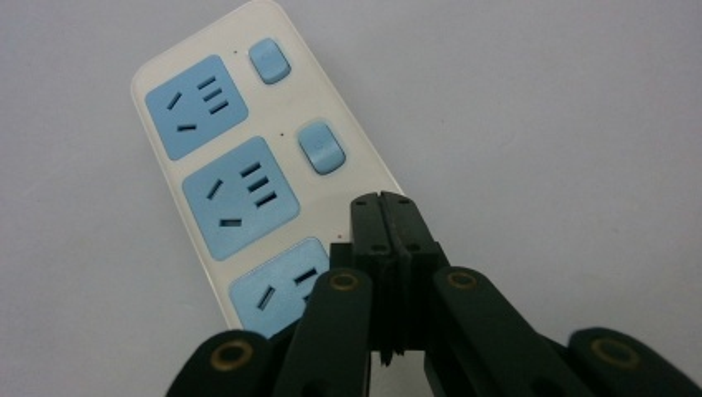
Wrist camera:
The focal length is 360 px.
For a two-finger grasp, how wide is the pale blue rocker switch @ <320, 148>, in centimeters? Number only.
1.1
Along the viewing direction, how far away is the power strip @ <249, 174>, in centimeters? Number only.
12.5
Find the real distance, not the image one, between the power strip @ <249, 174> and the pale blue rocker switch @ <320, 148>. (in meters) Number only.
0.027
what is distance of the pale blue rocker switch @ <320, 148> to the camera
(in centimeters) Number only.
12.3
